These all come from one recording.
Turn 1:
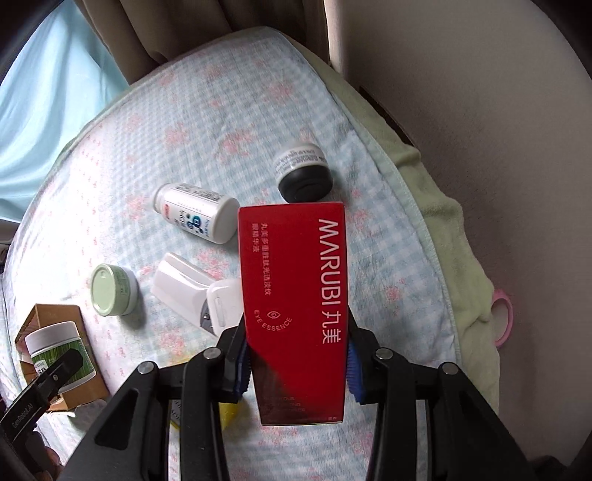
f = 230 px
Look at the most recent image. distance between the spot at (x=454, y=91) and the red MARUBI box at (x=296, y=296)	19 inches.
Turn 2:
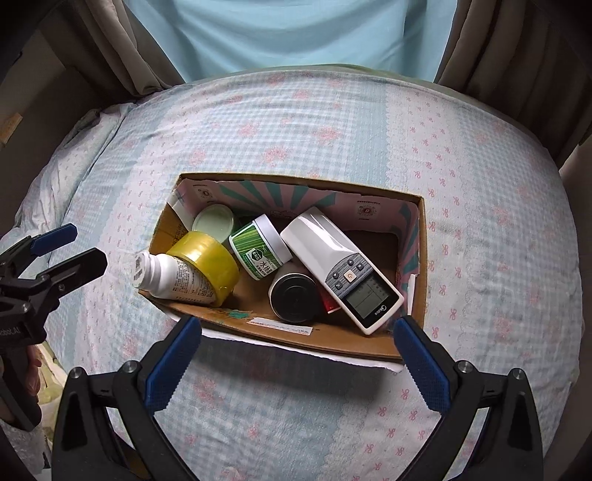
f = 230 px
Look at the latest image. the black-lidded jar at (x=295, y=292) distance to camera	10 inches.
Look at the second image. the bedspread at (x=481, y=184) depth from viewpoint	12 inches.
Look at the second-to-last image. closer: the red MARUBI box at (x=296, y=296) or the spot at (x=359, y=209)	The red MARUBI box at (x=296, y=296).
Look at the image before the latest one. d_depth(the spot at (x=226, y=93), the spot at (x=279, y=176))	3 inches.
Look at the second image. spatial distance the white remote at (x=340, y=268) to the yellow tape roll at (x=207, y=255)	6 inches.
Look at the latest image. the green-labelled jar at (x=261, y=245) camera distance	10 inches.
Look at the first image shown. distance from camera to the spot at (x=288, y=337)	3 inches.
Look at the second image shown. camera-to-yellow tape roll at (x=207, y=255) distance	10 inches.
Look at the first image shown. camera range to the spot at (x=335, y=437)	8 inches.
